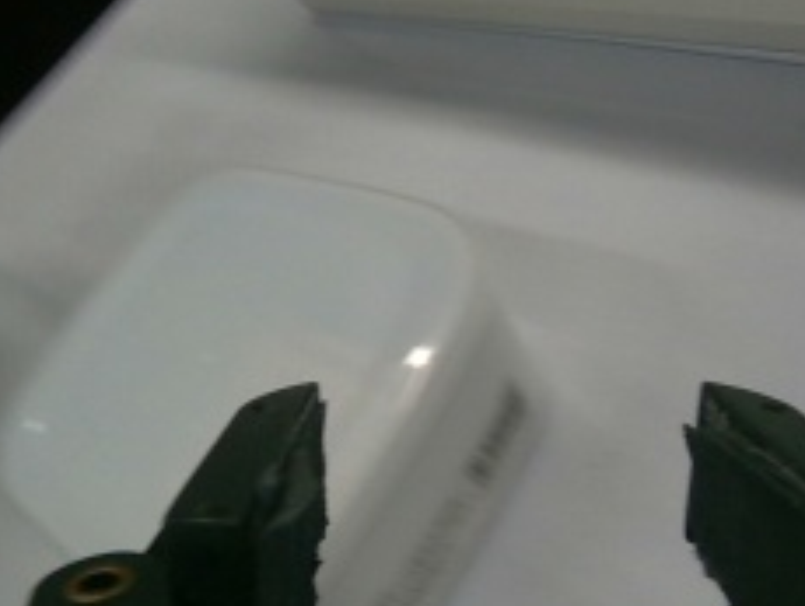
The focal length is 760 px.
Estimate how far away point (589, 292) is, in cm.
23.0
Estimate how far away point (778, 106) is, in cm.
23.2
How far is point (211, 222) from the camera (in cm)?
21.6
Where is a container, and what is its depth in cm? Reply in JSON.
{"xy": [243, 348], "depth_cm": 18.6}
